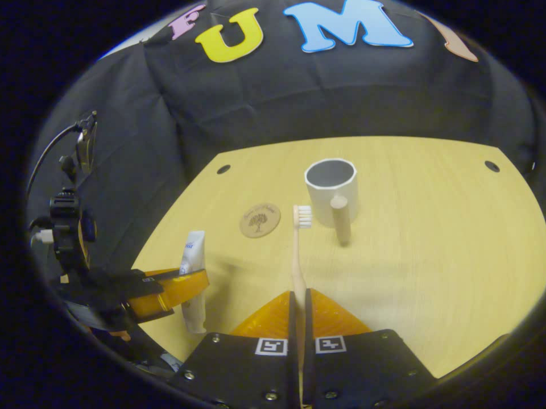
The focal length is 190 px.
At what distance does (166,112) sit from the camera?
731 millimetres

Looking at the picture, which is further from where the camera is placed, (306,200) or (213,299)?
(306,200)

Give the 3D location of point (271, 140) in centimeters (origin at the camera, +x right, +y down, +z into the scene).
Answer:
(-1.2, -30.0, 71.4)

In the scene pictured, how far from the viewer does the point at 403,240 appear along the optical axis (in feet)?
0.723

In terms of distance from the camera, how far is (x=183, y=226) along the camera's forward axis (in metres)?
0.441

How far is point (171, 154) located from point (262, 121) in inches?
19.69

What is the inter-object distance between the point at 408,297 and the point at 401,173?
29.9cm

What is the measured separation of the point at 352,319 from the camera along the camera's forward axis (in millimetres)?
82

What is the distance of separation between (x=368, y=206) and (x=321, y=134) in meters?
0.420

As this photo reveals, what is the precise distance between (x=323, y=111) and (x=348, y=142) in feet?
0.534

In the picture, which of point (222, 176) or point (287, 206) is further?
point (222, 176)

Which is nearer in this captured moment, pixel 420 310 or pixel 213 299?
pixel 420 310

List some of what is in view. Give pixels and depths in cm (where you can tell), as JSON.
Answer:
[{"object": "toothbrush", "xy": [297, 255]}, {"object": "coaster", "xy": [260, 220], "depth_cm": 35.7}, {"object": "worktop", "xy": [434, 255], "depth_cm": 17.8}, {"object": "toothpaste", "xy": [193, 267], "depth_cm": 19.5}, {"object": "cup", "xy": [331, 190], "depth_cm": 23.0}]

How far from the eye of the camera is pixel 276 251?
29.1 centimetres

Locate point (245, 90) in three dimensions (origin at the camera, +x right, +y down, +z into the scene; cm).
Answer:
(-12.7, -50.3, 57.4)

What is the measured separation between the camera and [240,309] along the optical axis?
0.231 m

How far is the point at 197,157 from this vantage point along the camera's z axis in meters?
0.843

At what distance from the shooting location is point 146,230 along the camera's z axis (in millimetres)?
999
